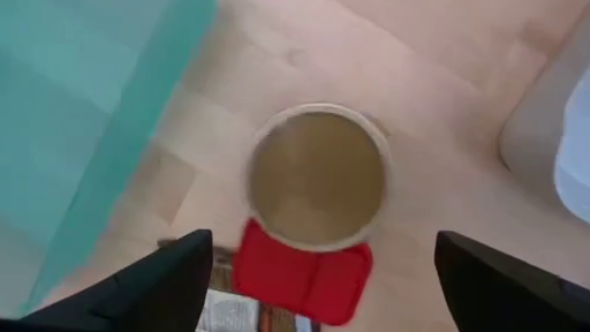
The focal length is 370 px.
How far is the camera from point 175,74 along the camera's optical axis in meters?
0.252

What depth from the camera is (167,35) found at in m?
0.249

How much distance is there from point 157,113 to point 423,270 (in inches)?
8.38

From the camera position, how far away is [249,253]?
0.180 m

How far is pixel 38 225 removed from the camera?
287 mm

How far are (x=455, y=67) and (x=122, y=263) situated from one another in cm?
27.3

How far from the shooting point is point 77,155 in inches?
10.71

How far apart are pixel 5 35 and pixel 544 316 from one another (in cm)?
34.0

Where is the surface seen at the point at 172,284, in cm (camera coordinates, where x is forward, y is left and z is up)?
(7.7, 2.6, -2.5)

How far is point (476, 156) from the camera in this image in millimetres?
237

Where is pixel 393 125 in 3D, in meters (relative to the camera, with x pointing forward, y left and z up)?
(0.240, -0.063, 0.026)

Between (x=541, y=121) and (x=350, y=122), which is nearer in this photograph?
(x=350, y=122)

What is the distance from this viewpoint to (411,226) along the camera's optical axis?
0.250 metres

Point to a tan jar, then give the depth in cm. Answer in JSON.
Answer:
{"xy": [317, 178], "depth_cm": 14.3}

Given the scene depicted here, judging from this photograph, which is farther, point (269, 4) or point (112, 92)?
point (112, 92)

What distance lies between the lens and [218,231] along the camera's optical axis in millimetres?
269

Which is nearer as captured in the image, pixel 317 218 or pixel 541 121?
pixel 317 218

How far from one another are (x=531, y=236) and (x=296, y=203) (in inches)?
7.20

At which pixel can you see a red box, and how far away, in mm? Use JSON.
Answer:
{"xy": [304, 279], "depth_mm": 179}
